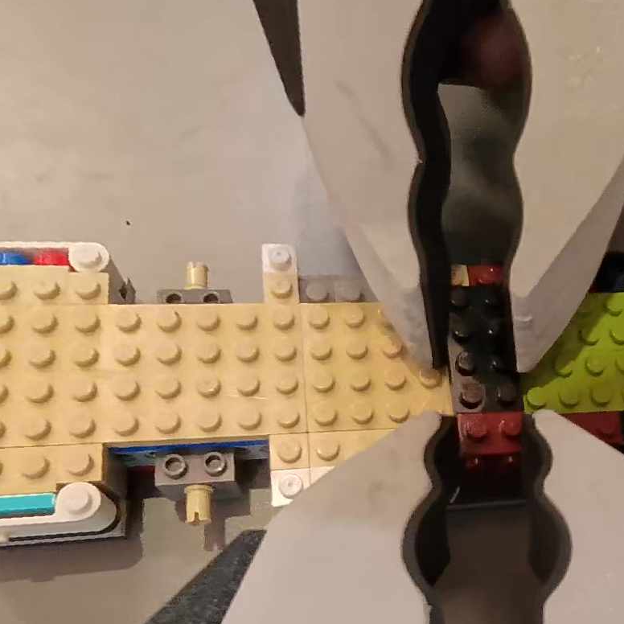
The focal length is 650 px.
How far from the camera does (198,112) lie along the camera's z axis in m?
0.22

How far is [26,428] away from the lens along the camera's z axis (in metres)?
0.15

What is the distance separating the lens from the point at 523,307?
5.14 inches

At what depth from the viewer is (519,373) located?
0.456ft

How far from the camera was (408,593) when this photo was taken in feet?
0.25

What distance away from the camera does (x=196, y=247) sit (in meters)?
0.20

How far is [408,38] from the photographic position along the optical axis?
5.32 inches
